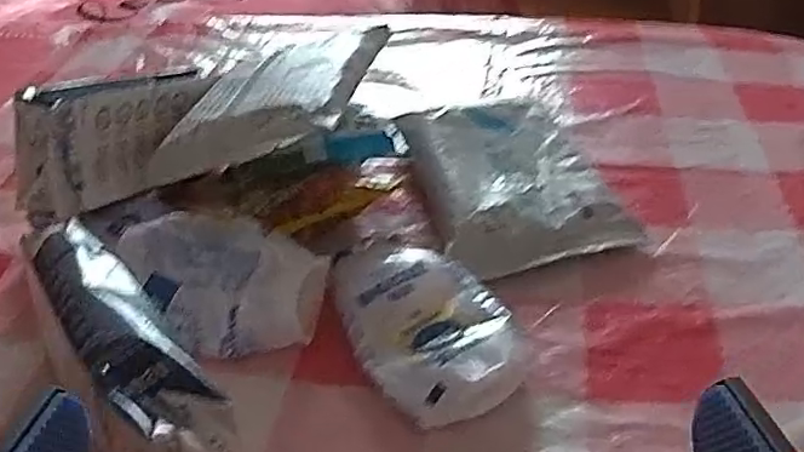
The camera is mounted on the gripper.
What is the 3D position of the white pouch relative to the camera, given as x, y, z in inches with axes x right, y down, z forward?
[0.4, 2.1, 10.9]
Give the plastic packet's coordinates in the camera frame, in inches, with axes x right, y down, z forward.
[2.2, 0.1, 13.6]
